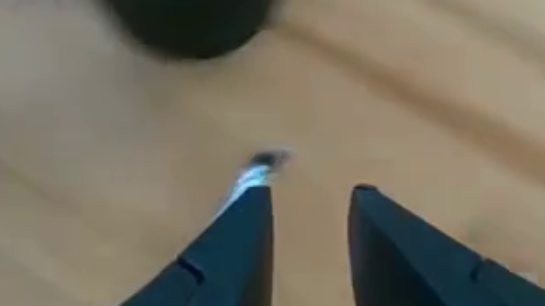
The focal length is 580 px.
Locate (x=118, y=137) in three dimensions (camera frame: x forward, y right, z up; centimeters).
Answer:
(23.9, -6.4, 0.7)

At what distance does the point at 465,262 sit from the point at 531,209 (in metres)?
0.180

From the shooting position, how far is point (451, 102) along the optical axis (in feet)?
0.789

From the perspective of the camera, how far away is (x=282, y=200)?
237mm

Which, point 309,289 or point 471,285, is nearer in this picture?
point 471,285

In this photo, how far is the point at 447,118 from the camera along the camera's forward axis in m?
0.240

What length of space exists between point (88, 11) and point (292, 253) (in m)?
0.133

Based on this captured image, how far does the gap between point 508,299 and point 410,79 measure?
0.184m

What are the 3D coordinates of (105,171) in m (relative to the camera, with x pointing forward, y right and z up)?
(0.238, -0.068, -0.007)

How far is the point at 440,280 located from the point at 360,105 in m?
0.174

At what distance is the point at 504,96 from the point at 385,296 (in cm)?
18.0

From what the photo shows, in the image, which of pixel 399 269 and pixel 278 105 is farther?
pixel 278 105

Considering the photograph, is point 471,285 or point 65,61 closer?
point 471,285

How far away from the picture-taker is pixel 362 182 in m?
0.238

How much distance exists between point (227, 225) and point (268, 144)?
153 mm

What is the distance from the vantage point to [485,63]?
24.2cm

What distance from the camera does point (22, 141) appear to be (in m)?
0.239

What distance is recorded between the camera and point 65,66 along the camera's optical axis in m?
0.242

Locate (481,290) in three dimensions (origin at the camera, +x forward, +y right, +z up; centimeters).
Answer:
(6.9, 2.4, -1.6)

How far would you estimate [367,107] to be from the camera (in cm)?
24.0

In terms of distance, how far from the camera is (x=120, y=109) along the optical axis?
240 millimetres
